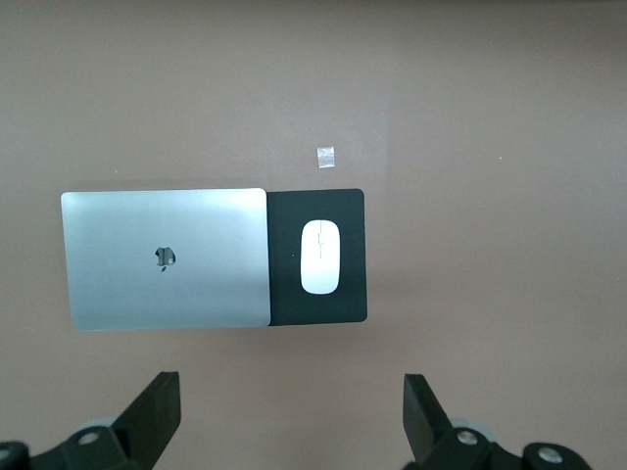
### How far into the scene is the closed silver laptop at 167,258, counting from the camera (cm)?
56.5 centimetres

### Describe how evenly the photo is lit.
Fairly even, darker towards the top

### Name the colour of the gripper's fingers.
Black

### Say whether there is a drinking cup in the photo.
No, there isn't

